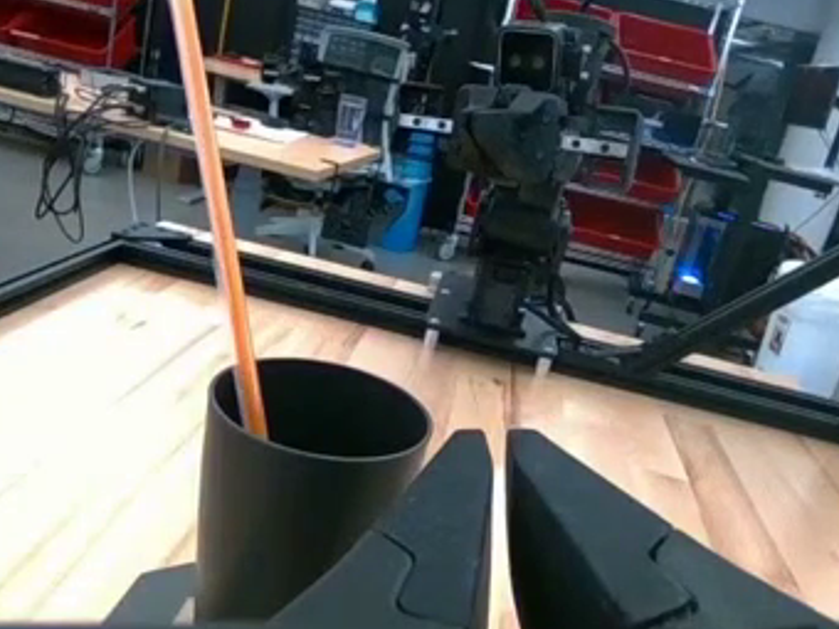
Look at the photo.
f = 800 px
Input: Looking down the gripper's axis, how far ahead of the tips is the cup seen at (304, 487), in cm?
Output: Roughly 11.2 centimetres.
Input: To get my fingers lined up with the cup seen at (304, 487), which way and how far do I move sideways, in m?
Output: 0.047 metres to the left.
